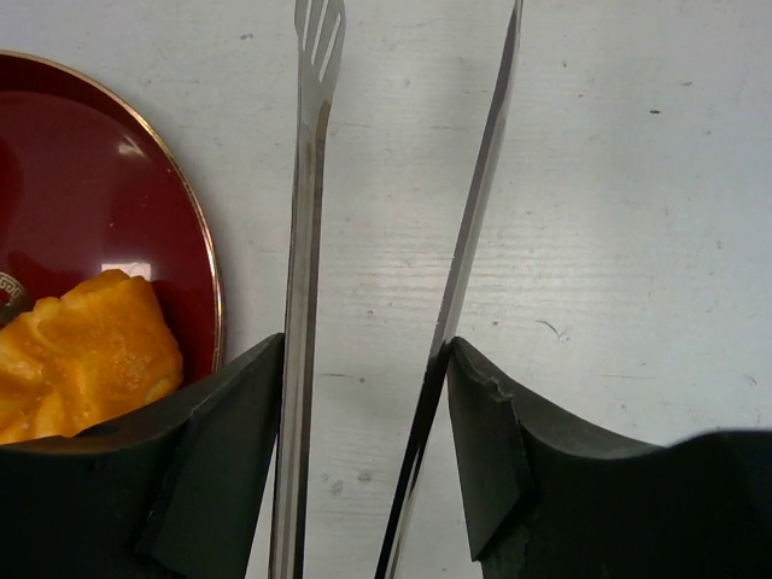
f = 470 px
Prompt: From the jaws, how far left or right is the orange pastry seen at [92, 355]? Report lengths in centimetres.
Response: Around 12.7 cm left.

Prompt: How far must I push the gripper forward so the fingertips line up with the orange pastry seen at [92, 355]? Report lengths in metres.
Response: Roughly 0.031 m.

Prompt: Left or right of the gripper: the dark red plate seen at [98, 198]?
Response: Hmm, left.

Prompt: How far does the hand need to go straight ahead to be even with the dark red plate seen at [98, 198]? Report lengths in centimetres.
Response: Roughly 12.5 cm.

